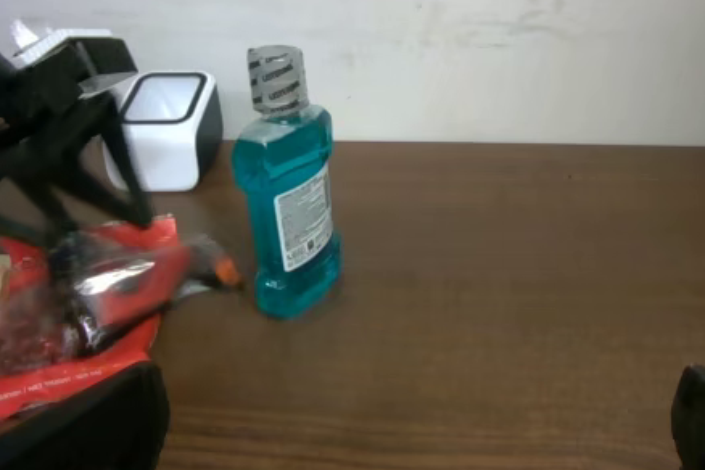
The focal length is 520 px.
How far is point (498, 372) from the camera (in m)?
0.319
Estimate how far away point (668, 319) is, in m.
0.360
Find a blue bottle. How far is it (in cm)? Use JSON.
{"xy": [284, 145], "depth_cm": 30.1}
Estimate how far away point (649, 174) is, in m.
0.559
